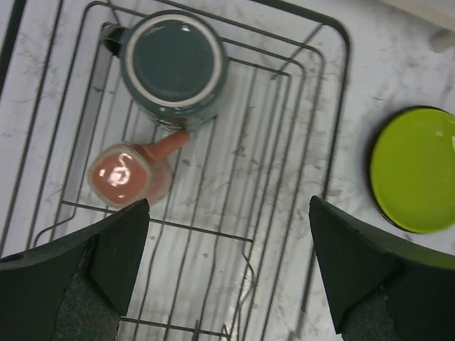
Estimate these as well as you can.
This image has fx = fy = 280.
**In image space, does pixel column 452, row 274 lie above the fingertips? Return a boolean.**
false

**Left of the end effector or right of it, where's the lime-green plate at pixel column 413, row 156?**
right

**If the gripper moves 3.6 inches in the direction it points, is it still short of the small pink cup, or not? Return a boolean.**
false

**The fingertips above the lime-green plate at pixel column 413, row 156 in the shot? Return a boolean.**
false

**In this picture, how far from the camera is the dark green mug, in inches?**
8.3

